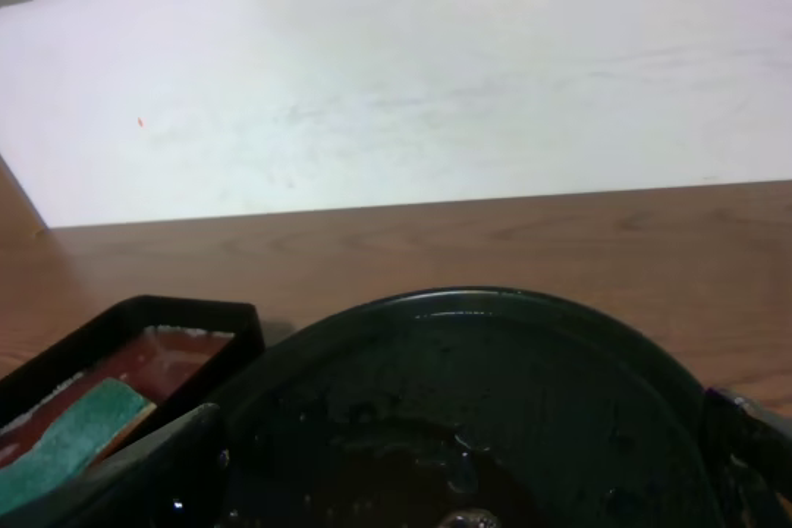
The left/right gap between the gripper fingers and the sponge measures 10.0 in to the left.
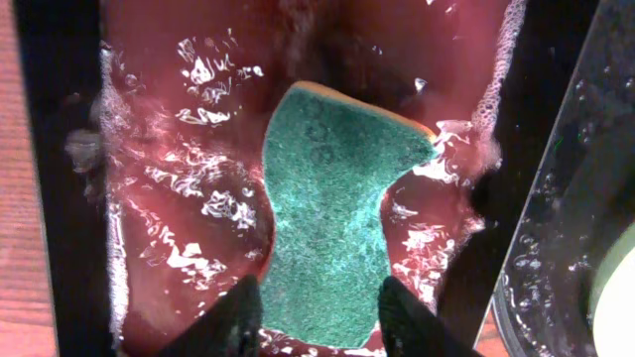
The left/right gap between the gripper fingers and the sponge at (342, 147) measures 0.4 in to the right.
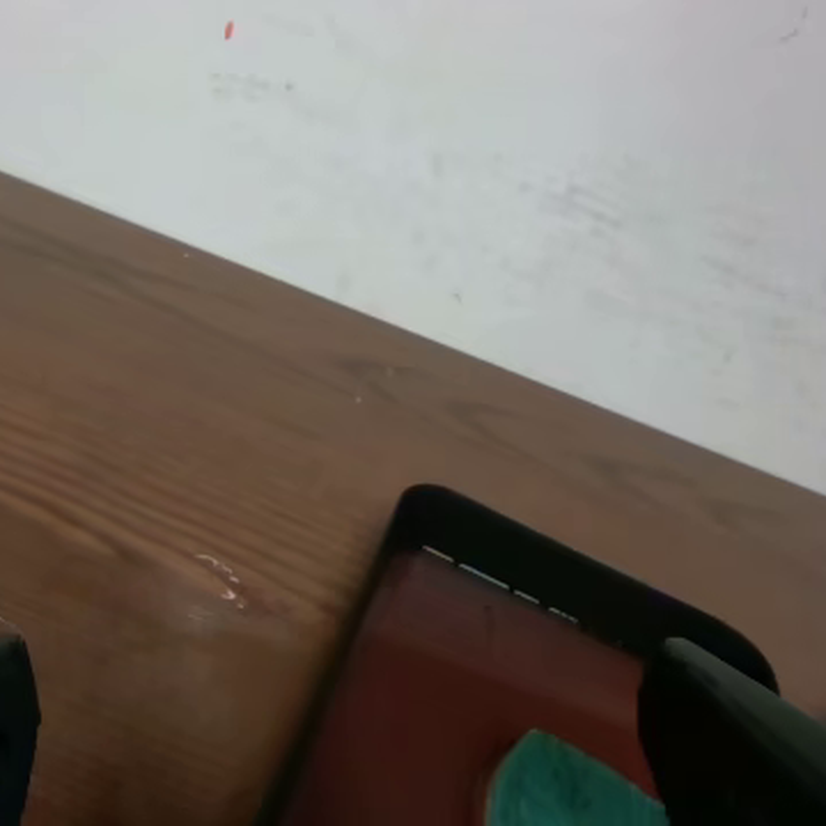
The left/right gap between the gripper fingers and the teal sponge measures 3.0 in to the right.
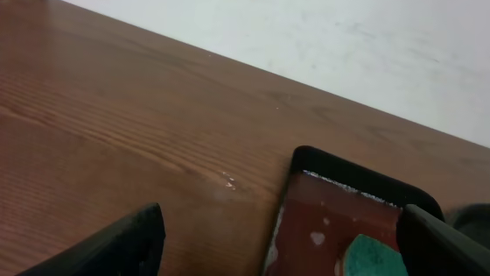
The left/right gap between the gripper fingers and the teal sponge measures 3.3 in to the right.
